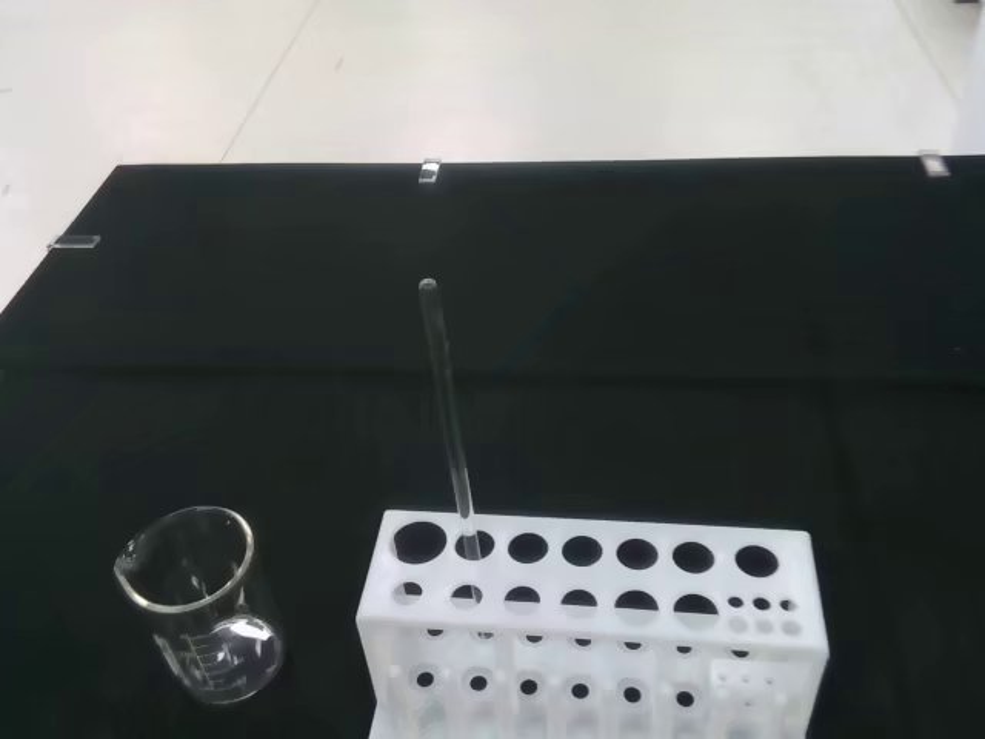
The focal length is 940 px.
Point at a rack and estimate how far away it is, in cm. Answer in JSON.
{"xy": [593, 631], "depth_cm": 45.6}
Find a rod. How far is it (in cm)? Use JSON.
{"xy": [447, 413], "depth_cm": 46.0}
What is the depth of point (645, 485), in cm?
64.1
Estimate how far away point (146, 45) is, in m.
2.625
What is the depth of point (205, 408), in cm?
72.3
